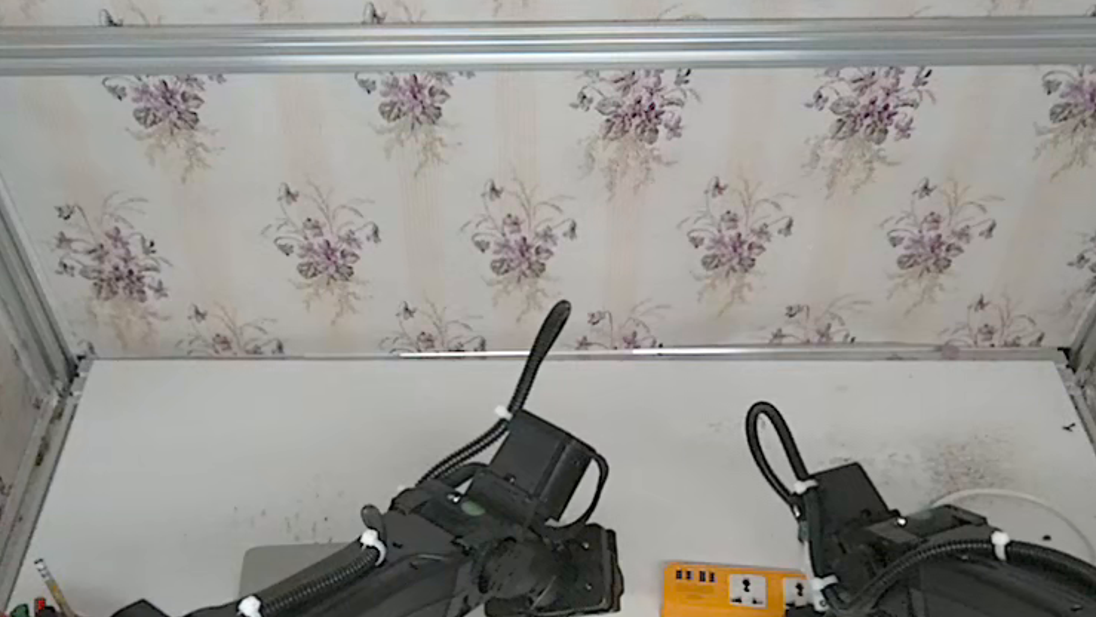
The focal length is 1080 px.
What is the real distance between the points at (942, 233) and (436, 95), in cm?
55.6
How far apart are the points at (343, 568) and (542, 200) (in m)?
0.636
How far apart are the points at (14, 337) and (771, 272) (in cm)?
82.6
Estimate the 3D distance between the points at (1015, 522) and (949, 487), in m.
0.071
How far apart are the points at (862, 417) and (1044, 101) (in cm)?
35.6
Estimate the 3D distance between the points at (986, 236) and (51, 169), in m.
0.964
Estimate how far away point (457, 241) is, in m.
1.149
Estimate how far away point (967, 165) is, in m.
1.097
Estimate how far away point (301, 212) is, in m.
1.121
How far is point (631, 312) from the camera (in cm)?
122.8
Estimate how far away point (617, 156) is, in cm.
108.7
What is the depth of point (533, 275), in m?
1.188
